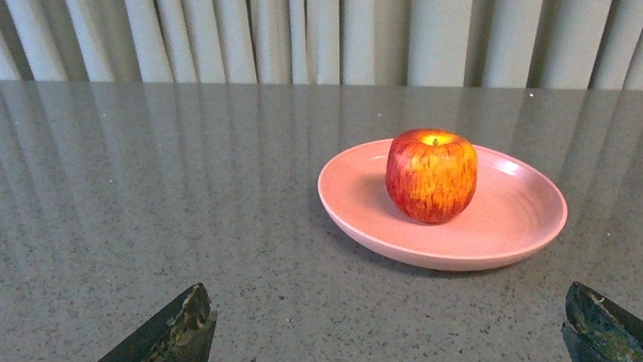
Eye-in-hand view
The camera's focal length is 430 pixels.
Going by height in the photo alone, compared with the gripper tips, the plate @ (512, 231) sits higher.
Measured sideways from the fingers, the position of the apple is 2in to the right.
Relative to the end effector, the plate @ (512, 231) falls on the right.
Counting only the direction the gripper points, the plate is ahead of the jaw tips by 8in.
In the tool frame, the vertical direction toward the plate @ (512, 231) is down.
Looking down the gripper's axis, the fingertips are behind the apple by 8in.
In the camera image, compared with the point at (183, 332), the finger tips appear higher.
